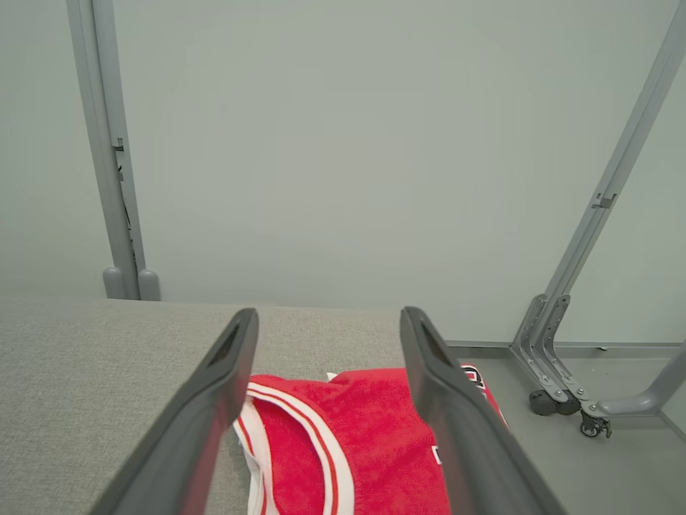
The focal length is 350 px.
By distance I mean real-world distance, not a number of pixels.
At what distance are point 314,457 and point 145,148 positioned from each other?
0.64 m

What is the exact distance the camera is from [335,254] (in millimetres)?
800

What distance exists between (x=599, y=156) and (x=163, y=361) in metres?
0.92

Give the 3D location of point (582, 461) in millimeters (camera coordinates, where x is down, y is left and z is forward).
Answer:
(454, -535, 762)

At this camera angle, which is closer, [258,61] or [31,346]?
[31,346]

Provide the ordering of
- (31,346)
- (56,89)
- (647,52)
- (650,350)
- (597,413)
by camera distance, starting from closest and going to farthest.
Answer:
(31,346)
(56,89)
(647,52)
(597,413)
(650,350)

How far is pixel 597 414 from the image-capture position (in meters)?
0.82

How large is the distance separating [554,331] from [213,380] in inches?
44.08

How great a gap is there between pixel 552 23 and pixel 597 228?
1.531 feet

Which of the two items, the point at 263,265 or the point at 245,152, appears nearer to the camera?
the point at 245,152

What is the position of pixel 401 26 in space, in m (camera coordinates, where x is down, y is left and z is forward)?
(-0.397, -0.099, 0.640)

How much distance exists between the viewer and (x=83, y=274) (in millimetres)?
716

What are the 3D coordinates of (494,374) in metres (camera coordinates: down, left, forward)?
(0.327, -0.420, 0.979)

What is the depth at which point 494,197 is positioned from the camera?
31.61 inches

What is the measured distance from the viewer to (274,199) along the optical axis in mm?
725

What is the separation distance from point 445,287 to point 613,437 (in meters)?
0.55

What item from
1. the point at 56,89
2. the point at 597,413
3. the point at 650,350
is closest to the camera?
the point at 56,89

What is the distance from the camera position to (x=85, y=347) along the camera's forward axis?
329 millimetres

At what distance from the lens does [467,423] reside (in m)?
0.07

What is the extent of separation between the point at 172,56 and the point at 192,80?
4.5cm

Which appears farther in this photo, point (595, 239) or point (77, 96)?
point (595, 239)

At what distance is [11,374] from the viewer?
0.28 metres

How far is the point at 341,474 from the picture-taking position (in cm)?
20.5
